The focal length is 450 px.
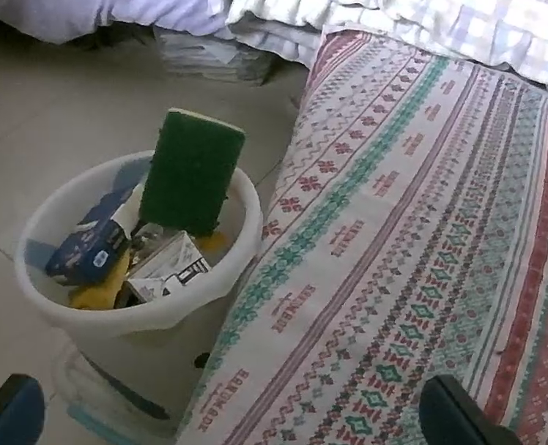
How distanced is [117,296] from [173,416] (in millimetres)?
126

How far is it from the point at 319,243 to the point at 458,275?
0.100m

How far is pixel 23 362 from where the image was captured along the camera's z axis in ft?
1.741

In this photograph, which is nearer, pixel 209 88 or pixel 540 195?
pixel 540 195

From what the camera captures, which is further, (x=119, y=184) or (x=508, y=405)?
(x=119, y=184)

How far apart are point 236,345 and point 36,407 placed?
16.0cm

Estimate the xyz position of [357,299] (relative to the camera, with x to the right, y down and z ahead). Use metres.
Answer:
(0.052, 0.046, 0.270)

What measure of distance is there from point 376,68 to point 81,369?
0.452 metres

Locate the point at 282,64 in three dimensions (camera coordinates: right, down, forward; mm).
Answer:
(27, -412, 1131)

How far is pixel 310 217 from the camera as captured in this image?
0.316 metres

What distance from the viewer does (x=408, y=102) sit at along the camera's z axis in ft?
1.443

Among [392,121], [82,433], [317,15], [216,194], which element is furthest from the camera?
[317,15]

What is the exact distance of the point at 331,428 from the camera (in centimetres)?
21.3

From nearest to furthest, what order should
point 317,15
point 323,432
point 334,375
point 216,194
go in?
point 323,432 < point 334,375 < point 216,194 < point 317,15

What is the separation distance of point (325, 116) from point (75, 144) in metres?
0.655

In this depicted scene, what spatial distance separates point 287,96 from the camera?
1.022 meters

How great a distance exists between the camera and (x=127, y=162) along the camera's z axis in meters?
0.374

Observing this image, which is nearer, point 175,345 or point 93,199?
point 175,345

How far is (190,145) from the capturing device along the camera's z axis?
307mm

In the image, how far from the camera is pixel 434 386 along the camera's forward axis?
0.325ft

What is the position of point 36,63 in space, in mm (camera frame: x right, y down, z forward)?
(-691, -488, 1150)

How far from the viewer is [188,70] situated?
105.0 centimetres

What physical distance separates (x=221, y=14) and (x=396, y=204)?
463 millimetres
